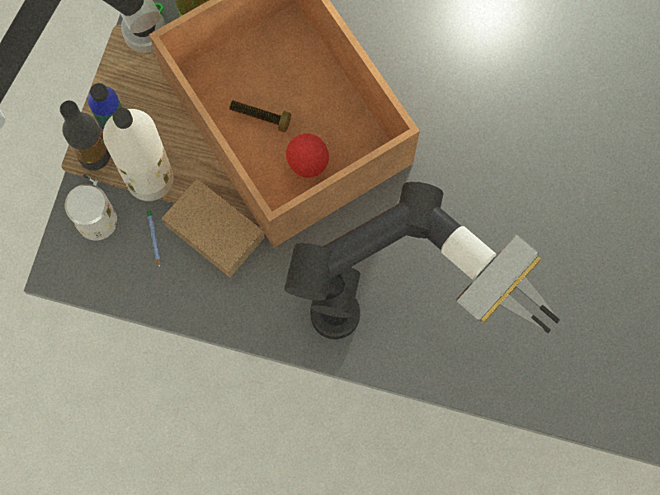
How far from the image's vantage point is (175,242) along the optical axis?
223.7cm

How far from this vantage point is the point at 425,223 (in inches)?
76.87

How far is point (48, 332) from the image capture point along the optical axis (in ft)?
10.147

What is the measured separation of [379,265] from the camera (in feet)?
7.301

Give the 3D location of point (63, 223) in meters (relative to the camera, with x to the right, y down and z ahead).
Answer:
(-0.483, -0.043, 2.245)

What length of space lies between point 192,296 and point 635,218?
0.812 meters

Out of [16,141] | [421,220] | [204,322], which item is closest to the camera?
[421,220]

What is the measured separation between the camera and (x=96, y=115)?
7.273ft

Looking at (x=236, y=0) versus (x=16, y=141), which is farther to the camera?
(x=16, y=141)

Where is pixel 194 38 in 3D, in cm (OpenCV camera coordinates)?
(-24.5, -37.8, 224.0)

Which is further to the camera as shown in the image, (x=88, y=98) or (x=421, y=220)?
(x=88, y=98)

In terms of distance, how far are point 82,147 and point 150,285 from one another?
0.274m

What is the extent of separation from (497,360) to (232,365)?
104.4 cm

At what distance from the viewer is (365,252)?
1.935 m

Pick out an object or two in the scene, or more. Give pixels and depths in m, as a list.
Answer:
- can [91, 212]: 2.136 m

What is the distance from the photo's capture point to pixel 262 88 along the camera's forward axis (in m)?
2.307

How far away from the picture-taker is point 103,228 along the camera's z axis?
7.162ft

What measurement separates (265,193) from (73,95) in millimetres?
1187
